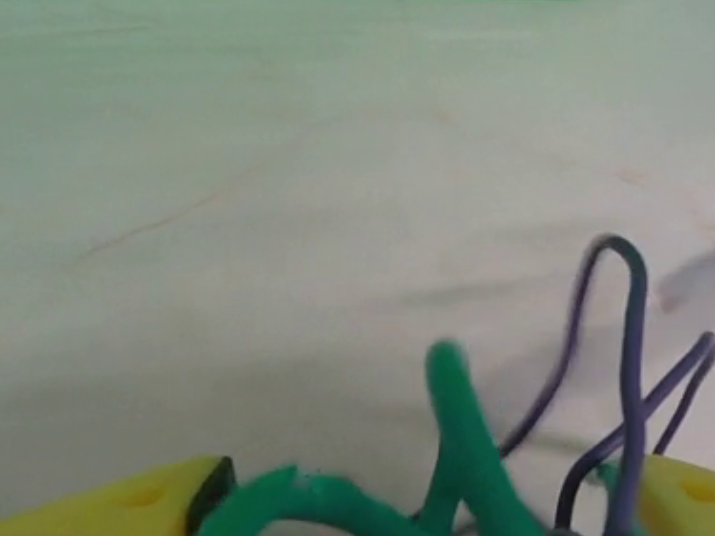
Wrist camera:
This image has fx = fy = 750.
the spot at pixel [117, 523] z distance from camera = 0.078 metres
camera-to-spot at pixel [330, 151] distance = 0.150 metres
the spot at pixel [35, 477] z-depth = 0.116 metres
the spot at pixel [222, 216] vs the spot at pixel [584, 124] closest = The spot at pixel [222, 216]
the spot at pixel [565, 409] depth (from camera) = 0.140 metres
